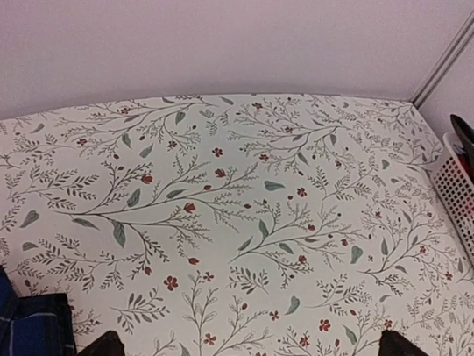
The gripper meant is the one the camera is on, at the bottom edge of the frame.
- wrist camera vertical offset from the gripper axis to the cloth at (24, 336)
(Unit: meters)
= 0.114 down
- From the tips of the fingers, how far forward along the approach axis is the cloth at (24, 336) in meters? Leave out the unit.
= 0.066
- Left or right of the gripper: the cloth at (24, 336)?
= left
